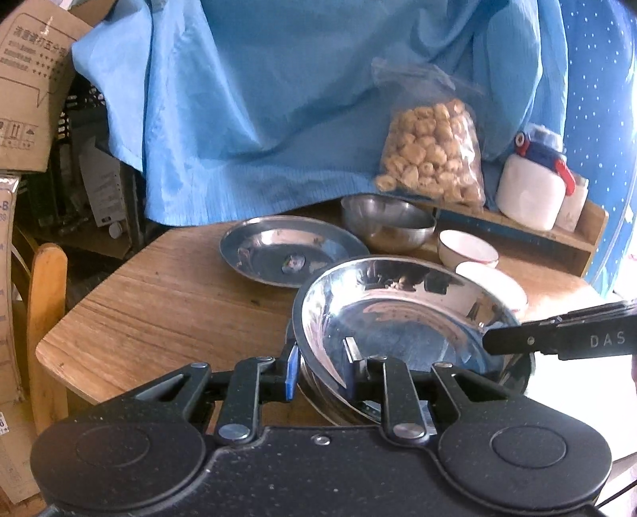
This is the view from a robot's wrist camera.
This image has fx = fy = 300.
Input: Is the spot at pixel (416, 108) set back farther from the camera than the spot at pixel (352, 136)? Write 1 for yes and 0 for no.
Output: 0
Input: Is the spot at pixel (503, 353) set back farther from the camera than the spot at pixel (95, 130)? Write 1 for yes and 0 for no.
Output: 0
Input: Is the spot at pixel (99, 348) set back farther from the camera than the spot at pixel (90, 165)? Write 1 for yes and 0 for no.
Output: 0
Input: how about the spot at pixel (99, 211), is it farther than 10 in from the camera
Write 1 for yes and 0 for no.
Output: 1
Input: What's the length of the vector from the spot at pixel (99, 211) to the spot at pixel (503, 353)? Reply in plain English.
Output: I get 21.7 in.
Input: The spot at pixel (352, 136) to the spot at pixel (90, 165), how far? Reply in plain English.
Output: Close to 16.9 in.
